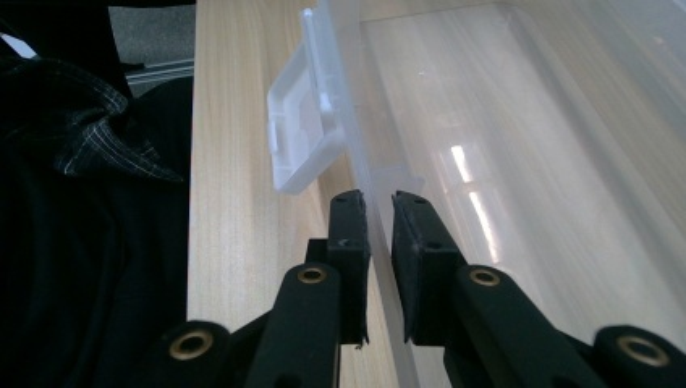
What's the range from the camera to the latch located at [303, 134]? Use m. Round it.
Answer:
0.17
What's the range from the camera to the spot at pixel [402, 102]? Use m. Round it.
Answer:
0.26
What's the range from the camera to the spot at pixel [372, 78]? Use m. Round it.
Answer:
0.27
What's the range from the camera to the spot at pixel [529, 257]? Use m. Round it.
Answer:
0.20
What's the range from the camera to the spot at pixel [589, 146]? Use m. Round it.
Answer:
0.23
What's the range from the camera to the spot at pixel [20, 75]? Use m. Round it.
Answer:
0.29
